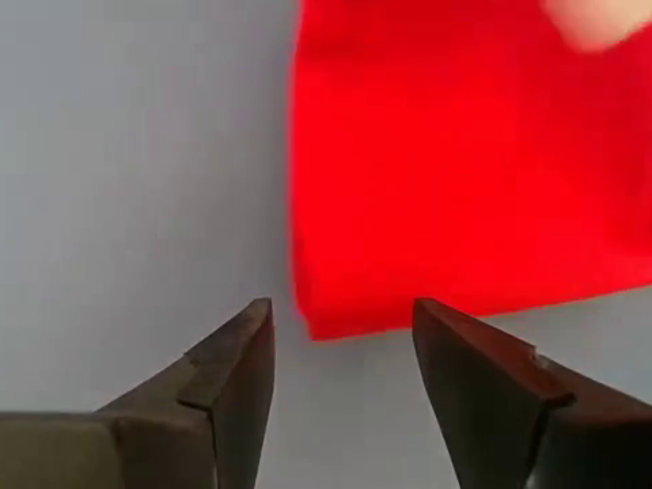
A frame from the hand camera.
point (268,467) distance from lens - 13.9 centimetres
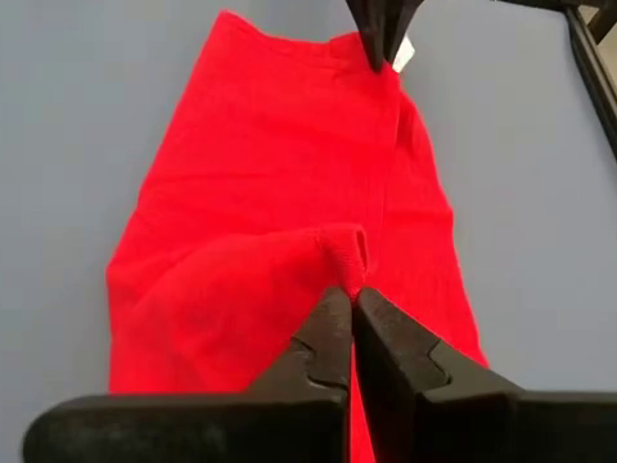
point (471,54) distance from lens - 49.6 centimetres
